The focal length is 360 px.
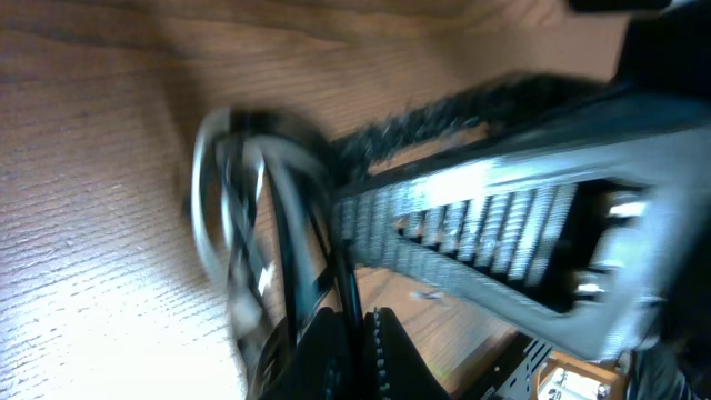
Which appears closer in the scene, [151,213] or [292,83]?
[151,213]

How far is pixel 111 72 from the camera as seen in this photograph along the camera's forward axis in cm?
17.1

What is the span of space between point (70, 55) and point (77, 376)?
6.11 inches

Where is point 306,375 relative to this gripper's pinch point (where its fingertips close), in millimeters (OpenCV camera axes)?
(-8, -4, -34)

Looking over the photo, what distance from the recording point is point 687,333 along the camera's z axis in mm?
85

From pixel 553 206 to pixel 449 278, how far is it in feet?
0.10

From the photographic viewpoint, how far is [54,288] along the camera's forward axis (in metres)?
0.17

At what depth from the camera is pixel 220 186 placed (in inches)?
8.33

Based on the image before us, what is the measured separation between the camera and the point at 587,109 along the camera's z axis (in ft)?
0.27

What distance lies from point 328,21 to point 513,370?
436mm

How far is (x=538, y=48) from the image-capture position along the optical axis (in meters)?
0.43

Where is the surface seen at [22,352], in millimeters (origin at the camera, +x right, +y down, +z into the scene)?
(-154, 70, 165)

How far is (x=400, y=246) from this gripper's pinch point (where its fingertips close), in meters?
0.03

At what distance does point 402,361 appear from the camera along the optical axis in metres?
0.07

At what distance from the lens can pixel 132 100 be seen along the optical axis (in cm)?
17.8

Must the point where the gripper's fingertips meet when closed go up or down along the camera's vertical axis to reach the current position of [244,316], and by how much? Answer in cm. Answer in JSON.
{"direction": "down", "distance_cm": 4.1}

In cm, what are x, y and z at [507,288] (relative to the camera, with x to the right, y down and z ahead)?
(3.9, 2.3, 9.4)

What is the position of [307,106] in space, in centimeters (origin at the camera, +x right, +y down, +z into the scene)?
(-3.4, -6.3, 24.1)

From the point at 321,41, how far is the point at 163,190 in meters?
0.14

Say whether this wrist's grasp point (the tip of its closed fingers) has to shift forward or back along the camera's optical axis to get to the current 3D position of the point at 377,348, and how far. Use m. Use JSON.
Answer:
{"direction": "back", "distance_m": 0.022}

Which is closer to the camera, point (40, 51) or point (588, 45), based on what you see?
point (40, 51)

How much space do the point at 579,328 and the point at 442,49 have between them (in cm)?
28.4

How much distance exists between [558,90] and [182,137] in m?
0.18

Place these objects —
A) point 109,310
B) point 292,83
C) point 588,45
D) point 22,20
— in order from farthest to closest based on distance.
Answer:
point 588,45 > point 292,83 > point 109,310 > point 22,20

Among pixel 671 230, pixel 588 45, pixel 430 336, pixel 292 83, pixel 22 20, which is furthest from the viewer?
pixel 588 45

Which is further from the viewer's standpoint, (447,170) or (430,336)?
(430,336)

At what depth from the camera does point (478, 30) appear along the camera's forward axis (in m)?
0.35
